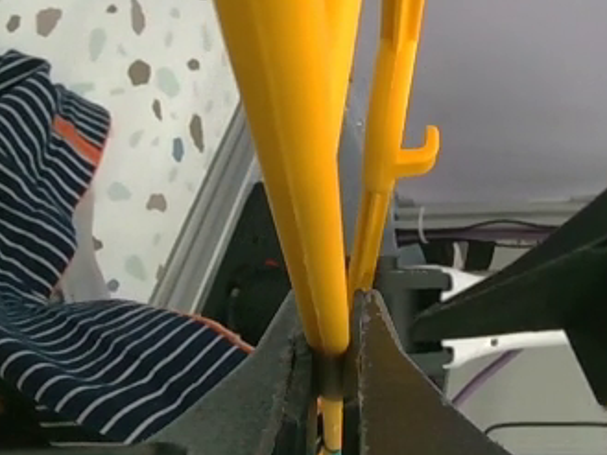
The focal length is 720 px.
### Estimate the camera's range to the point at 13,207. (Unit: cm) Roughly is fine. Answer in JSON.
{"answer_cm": 30}

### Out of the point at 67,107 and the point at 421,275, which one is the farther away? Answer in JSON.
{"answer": "point at 421,275"}

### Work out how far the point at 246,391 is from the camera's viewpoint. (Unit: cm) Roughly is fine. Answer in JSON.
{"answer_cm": 9}

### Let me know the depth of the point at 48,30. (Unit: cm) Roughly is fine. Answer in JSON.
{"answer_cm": 38}

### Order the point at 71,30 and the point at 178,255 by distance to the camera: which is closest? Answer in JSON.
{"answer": "point at 71,30"}

